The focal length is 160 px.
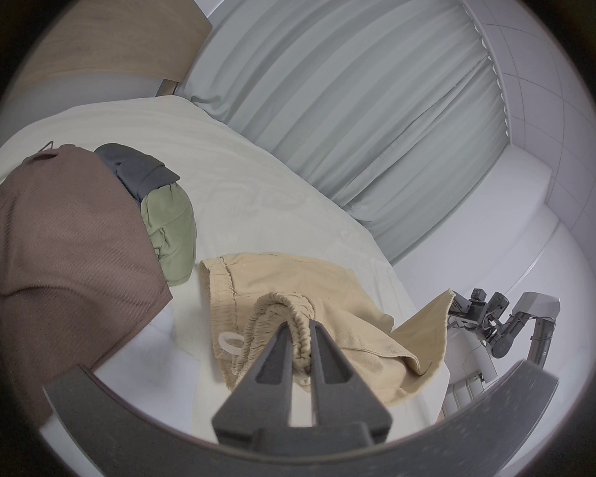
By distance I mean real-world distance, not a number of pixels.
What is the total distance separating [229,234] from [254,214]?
112 millimetres

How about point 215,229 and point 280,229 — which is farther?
point 280,229

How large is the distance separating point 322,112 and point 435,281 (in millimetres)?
2200

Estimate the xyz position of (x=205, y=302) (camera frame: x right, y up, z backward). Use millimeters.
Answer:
(-113, -78, -173)

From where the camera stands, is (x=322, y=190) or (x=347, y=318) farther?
(x=322, y=190)

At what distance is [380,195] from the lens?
4.348 feet

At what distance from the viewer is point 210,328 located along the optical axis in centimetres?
15.9

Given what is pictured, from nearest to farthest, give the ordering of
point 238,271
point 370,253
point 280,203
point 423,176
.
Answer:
point 238,271 < point 280,203 < point 370,253 < point 423,176

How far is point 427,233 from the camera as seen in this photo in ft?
5.667

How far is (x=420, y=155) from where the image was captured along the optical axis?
1078 mm

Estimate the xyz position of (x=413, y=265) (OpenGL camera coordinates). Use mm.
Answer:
(1514, -350, -1810)

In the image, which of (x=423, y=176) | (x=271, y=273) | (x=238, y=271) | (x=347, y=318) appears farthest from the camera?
(x=423, y=176)

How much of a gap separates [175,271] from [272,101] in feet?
3.567

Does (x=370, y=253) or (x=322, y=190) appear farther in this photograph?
(x=322, y=190)

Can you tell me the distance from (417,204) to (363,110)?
1.140m

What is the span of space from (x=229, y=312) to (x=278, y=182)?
602mm

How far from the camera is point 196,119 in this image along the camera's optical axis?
1.762 feet

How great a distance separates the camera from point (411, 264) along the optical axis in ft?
6.021

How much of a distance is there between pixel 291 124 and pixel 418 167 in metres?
1.152

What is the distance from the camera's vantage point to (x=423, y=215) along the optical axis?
1.545 meters

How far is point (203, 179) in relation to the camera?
12.50 inches

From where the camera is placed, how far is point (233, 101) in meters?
0.749

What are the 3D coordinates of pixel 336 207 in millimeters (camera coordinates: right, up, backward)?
(297, 243, -1220)
